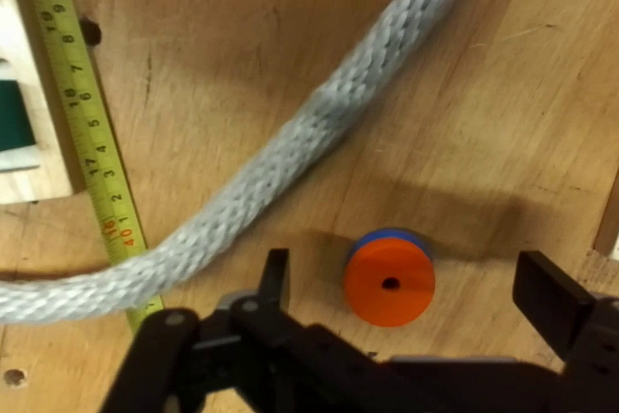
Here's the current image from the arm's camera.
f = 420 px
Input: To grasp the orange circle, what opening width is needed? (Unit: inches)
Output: 1.5
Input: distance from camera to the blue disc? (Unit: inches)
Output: 7.1
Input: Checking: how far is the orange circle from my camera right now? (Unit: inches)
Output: 6.9
